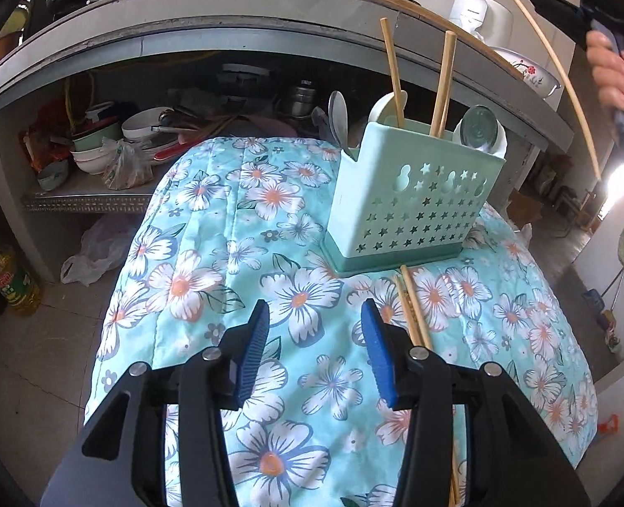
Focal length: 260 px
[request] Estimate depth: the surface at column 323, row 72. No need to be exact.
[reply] 26 inches.
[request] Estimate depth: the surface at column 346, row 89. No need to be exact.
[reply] 28 inches.
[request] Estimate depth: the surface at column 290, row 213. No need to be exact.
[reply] 11 inches.
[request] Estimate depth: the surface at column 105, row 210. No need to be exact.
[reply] 19 inches.
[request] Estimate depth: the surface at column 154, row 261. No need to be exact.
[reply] 8 inches.
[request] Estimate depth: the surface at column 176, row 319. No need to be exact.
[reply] 7 inches.
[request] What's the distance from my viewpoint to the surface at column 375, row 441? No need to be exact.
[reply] 5 inches.
